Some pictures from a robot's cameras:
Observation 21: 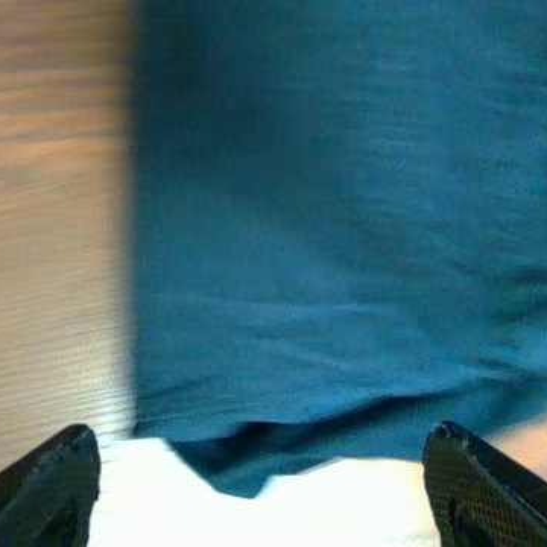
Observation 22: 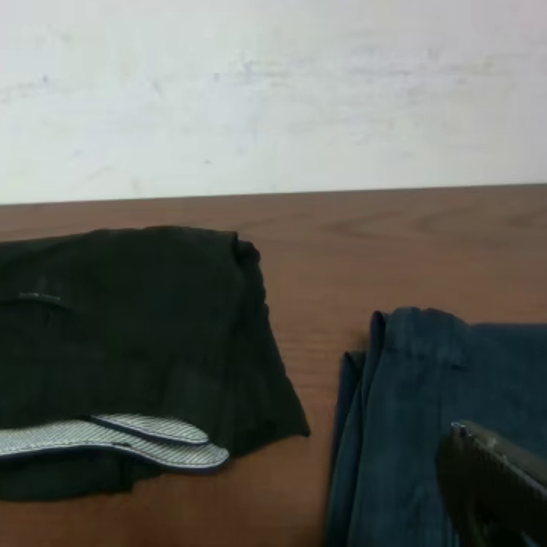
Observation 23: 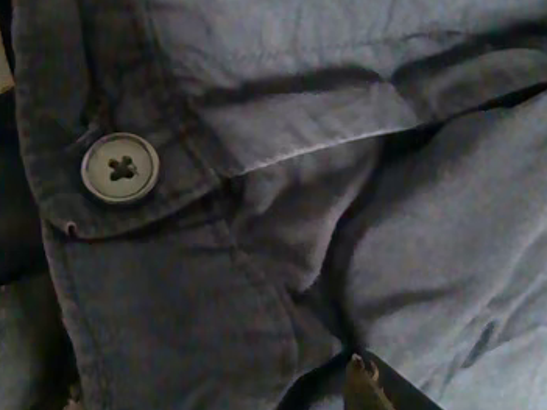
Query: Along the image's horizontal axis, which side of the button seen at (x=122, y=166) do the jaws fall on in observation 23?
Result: right
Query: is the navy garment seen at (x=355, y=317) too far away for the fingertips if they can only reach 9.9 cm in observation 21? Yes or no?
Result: yes
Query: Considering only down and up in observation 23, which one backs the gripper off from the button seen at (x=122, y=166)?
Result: down
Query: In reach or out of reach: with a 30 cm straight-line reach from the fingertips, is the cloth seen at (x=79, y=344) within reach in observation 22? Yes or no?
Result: yes
